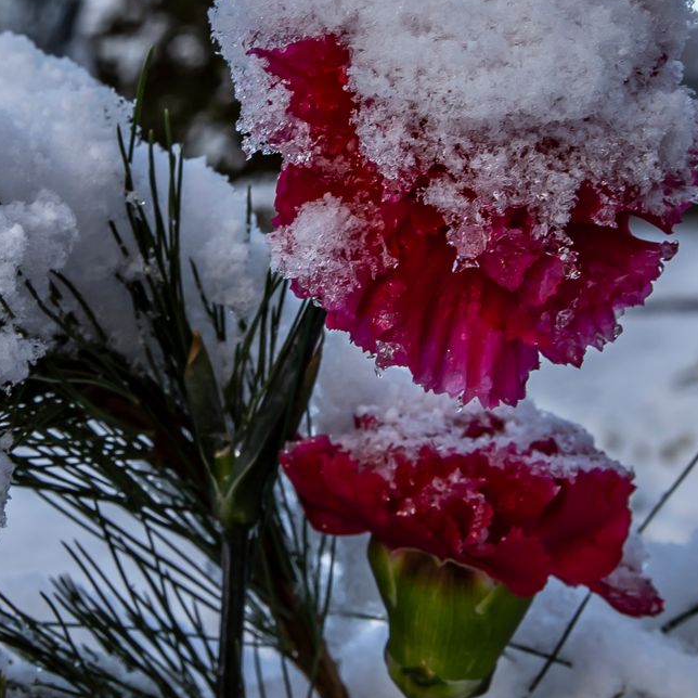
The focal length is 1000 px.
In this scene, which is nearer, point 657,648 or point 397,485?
point 397,485

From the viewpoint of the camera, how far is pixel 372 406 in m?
0.33

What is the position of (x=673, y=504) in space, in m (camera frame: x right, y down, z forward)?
(0.64, 0.30, 1.98)

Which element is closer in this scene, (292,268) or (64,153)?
(292,268)

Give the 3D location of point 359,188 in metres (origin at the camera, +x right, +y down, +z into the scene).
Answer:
(0.00, -0.04, 0.23)

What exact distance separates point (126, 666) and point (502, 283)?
0.76 ft

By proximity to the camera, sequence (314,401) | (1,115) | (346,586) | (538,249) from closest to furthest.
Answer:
(538,249) → (1,115) → (314,401) → (346,586)

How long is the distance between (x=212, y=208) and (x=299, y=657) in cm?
18

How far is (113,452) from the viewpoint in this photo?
34cm

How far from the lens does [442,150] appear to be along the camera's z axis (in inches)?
8.7

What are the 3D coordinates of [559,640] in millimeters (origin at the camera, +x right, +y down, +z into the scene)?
(83, 114, 399)

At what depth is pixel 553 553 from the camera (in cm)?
29

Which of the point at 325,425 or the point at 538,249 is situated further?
the point at 325,425

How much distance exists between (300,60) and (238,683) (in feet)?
0.61

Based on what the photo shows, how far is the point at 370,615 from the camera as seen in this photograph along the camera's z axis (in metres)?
0.43

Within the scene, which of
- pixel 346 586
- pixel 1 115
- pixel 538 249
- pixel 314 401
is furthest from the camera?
pixel 346 586

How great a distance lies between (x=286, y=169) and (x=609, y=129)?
2.9 inches

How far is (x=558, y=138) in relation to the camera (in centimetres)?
22

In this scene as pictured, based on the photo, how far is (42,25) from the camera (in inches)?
136

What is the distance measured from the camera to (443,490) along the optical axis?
0.29m

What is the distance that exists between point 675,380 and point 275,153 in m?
2.89

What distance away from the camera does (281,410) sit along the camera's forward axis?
279 mm

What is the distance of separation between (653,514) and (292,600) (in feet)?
0.48
